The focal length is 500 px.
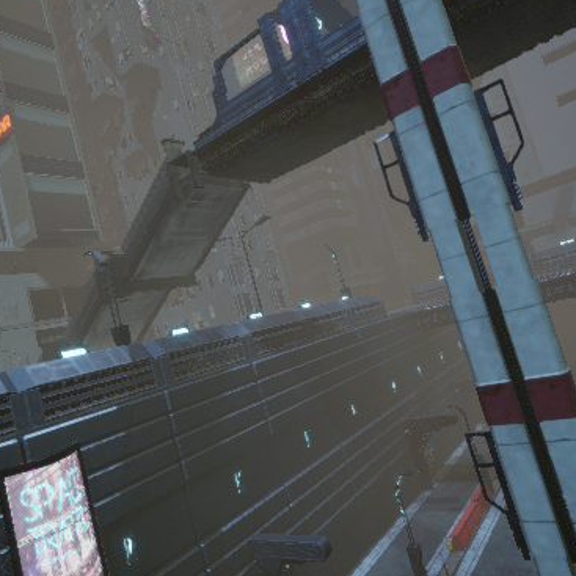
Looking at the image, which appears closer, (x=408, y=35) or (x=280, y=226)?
(x=408, y=35)

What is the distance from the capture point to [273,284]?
5374cm

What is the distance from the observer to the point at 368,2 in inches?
598

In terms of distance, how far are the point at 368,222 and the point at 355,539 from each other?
56.5 m

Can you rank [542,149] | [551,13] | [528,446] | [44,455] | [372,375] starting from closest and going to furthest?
1. [528,446]
2. [44,455]
3. [551,13]
4. [372,375]
5. [542,149]

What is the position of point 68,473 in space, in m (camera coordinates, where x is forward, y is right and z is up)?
(15.47, -7.12, -5.96)

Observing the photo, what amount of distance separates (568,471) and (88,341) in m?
22.6

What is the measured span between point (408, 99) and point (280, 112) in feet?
18.0

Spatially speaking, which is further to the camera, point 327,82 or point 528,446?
point 327,82

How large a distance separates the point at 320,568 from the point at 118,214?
4298 cm

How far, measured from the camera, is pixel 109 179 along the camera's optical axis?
5575 cm

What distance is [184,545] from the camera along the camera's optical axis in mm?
18732

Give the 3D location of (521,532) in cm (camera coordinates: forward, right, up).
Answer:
(1444, 617, -658)

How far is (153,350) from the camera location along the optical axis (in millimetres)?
20874

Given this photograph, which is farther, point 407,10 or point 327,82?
point 327,82

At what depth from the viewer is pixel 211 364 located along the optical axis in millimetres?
22989

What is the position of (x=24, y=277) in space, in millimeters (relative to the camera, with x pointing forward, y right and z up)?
(36058, -20144, 843)

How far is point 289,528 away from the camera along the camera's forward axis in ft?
78.6

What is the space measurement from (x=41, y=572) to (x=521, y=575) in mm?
20321

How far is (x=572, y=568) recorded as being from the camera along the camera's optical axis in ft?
45.6

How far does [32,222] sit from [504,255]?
106 ft

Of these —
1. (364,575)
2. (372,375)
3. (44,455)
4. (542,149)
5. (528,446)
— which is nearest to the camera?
(528,446)

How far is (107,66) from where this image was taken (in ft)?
172
